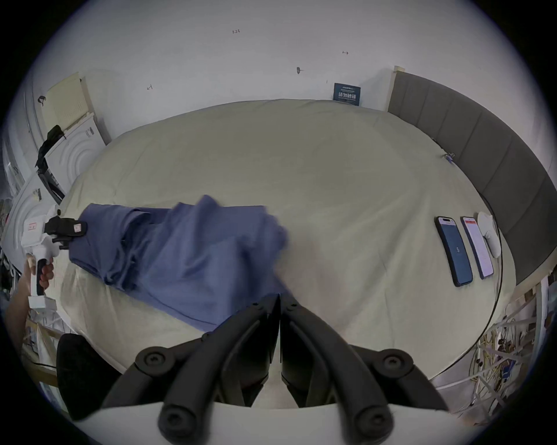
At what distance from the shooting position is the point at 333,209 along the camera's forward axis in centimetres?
25.6

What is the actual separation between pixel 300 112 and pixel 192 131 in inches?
16.53

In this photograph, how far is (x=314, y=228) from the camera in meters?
0.236

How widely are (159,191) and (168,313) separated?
25.4 centimetres

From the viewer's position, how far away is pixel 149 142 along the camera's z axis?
1.642 feet

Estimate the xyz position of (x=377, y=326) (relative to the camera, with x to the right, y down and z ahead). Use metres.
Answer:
(0.120, 0.127, 0.151)

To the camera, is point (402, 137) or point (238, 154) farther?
point (402, 137)

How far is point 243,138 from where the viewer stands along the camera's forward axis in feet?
1.352

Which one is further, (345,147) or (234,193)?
(345,147)

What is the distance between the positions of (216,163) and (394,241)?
0.382 m

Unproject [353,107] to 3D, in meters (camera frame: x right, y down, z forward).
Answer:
(0.385, -0.595, 0.658)

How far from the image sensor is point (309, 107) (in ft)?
2.010

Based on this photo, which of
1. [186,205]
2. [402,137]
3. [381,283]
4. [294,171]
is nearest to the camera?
[381,283]

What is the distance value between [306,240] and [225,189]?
170mm

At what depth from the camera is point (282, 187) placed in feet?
0.938

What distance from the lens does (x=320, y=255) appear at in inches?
8.35

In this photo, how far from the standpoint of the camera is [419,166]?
1.077 feet

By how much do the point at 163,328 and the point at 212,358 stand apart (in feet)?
0.622

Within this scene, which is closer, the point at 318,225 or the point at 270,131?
the point at 318,225

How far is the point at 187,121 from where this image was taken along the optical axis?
61.3cm

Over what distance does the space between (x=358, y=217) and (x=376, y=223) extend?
0.033 m

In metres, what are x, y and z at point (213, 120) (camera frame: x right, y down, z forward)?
(-0.266, -0.421, 0.558)

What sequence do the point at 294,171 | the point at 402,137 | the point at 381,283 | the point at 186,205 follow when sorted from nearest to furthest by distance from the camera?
1. the point at 381,283
2. the point at 186,205
3. the point at 294,171
4. the point at 402,137
